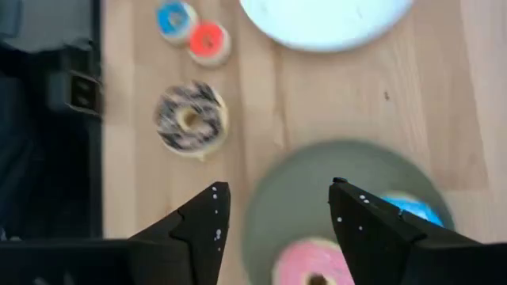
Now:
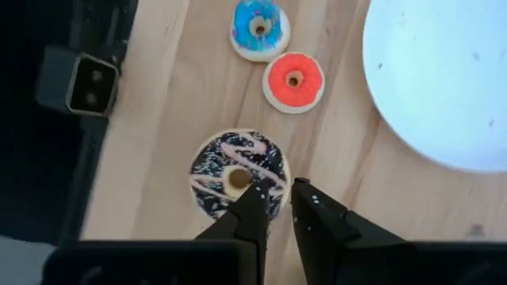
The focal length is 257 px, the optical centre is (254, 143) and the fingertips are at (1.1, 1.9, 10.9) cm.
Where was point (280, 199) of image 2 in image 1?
[218, 118]
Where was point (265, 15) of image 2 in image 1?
[176, 11]
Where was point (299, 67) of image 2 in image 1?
[207, 32]
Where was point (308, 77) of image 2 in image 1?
[214, 35]
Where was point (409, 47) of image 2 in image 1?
out of view
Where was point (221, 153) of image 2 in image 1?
[171, 103]
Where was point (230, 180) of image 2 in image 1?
[184, 121]
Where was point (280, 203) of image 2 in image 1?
[220, 121]
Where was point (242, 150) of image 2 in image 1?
[185, 95]
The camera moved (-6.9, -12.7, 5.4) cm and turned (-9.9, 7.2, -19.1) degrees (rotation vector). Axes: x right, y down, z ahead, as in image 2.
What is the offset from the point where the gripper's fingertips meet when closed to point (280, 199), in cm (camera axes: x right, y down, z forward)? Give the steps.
In image 1: (218, 118)
Lens distortion: small
With the camera's turn undone = (218, 118) rotated by (9.9, -7.2, 19.1) degrees = (201, 55)
Disparity in y = 55 - 199 = -144 px
Pixels from centre = 55 - 143 = -88 px
Depth = (focal length * move down - pixels from centre * move ahead) / disparity = (257 * (-12.7) - (-88) * 5.4) / (-144) = (-3263.9 - (-475.2)) / (-144) = -2788.7 / (-144) = 19.4 cm
Right of the camera = (x - centre x) * depth / focal length = (280 - 254) * 19.4 / 257 = 2.0 cm
Down from the camera = (y - centre y) * depth / focal length = (199 - 143) * 19.4 / 257 = 4.2 cm
Offset = (right, down, depth) - fingertips = (2.0, 4.2, 19.4) - (1.1, 1.9, 10.9) = (0.9, 2.3, 8.5) cm
Between the fingers? no
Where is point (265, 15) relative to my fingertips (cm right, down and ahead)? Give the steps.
In image 1: (176, 11)
Lens distortion: small
With the camera's turn undone = (176, 11) rotated by (9.9, -7.2, 19.1) degrees = (192, -86)
Disparity in y = -86 - 15 = -101 px
Pixels from centre = -86 - 143 = -229 px
Depth = (focal length * move down - pixels from centre * move ahead) / disparity = (257 * (-12.7) - (-229) * 5.4) / (-101) = (-3263.9 - (-1236.6)) / (-101) = -2027.3 / (-101) = 20.1 cm
Right of the camera = (x - centre x) * depth / focal length = (265 - 254) * 20.1 / 257 = 0.9 cm
Down from the camera = (y - centre y) * depth / focal length = (15 - 143) * 20.1 / 257 = -10.0 cm
Offset = (right, down, depth) - fingertips = (0.9, -10.0, 20.1) - (1.1, 1.9, 10.9) = (-0.2, -11.9, 9.2) cm
Between the fingers? no
